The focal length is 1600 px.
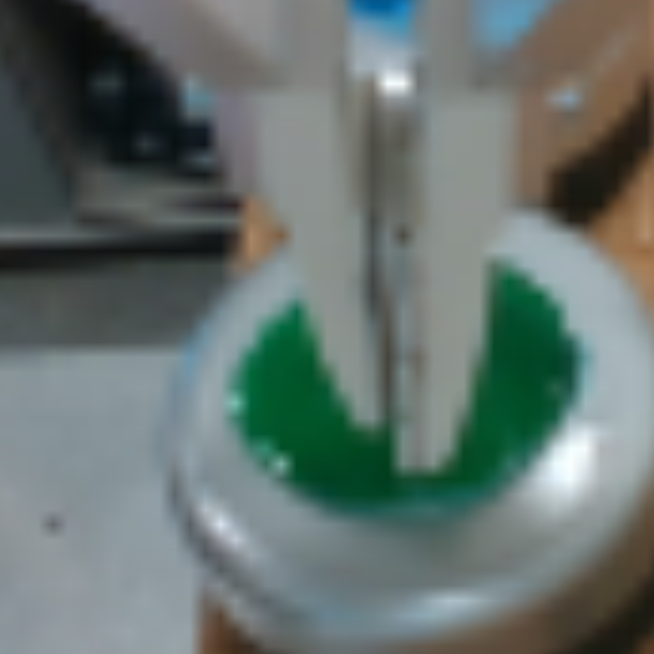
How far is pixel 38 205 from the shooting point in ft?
6.184

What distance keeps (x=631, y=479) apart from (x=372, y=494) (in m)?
0.032

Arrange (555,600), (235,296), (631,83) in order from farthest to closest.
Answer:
(631,83)
(235,296)
(555,600)

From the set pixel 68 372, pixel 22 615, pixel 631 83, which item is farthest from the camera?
pixel 68 372

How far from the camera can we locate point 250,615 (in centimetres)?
20.7

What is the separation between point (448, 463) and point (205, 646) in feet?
0.174

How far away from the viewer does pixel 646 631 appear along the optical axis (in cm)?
21.1

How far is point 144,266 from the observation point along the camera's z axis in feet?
6.218

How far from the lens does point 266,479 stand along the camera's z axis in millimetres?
204

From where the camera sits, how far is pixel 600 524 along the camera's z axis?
0.195m

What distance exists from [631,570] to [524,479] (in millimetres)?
19

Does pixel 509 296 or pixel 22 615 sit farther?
pixel 22 615

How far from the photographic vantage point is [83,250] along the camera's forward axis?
1.919m

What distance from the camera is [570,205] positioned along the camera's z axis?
0.258m

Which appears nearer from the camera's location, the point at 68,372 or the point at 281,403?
the point at 281,403

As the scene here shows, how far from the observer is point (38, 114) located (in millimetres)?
1799

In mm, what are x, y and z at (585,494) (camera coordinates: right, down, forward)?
(32, 21, 196)

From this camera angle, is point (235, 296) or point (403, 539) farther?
point (235, 296)

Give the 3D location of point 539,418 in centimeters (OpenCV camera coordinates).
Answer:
(2.7, 1.1, 19.9)

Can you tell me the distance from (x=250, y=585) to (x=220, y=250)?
1.684 m

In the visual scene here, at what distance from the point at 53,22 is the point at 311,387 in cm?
170.4

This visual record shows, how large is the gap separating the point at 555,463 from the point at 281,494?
3.5cm

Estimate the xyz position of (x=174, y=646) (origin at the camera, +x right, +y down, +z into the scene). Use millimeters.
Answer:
(-66, 140, 704)
